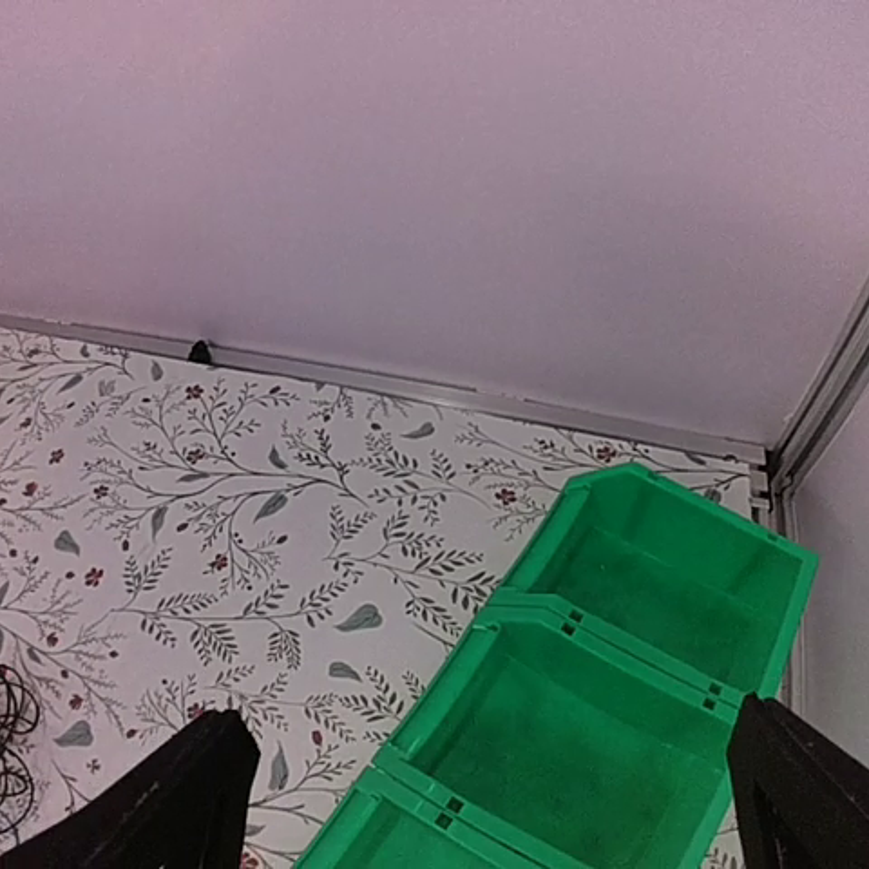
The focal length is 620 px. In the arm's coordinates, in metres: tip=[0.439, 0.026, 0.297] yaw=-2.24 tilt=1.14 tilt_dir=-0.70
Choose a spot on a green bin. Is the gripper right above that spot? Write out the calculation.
Green bin: pixel (668, 574)
Going straight down, the gripper lands at: (467, 823)
Gap right in the picture ≈ 0.146 m
Gap up in the picture ≈ 0.169 m
Picture right, in the arm's axes = (cos(yaw), sin(yaw)) = (cos(-2.24), sin(-2.24)) = (-0.620, -0.784)
Picture up, in the arm's axes = (-sin(yaw), cos(yaw)) = (0.784, -0.620)
Move = gap right * picture right + gap up * picture up = 0.146 * (-0.620, -0.784) + 0.169 * (0.784, -0.620) = (0.042, -0.219) m
Target = tip + move = (0.439, 0.026) + (0.042, -0.219) = (0.481, -0.193) m
Length of the move = sqrt(0.042^2 + (-0.219)^2) = 0.223 m
Lined up (within 0.02 m)? 0.223 >= 0.02, so no
